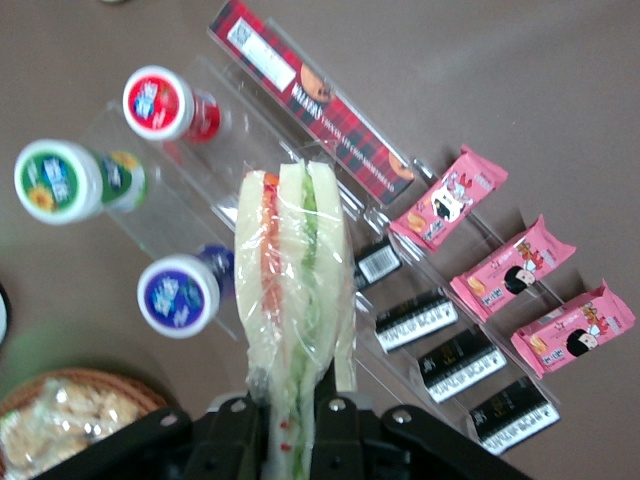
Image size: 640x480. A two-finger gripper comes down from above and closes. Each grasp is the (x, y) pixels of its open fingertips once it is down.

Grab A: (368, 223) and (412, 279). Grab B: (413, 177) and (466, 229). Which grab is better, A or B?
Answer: B

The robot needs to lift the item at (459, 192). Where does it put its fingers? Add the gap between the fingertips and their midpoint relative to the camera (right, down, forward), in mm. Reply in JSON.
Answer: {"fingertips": [[420, 179], [465, 220]], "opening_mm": 69, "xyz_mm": [132, -45, 430]}

